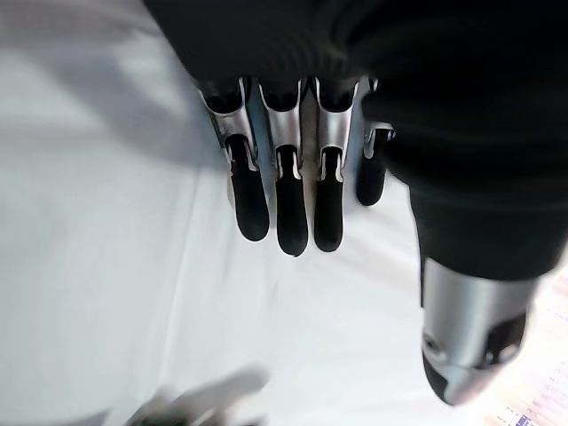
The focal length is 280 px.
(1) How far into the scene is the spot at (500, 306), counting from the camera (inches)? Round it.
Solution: 3in
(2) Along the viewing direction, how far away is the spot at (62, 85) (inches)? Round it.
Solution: 4in
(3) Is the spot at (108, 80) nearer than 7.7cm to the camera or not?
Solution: no
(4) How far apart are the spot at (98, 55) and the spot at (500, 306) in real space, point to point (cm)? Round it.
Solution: 16cm
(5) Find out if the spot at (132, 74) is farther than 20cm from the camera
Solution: no
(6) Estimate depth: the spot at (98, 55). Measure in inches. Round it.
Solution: 4in
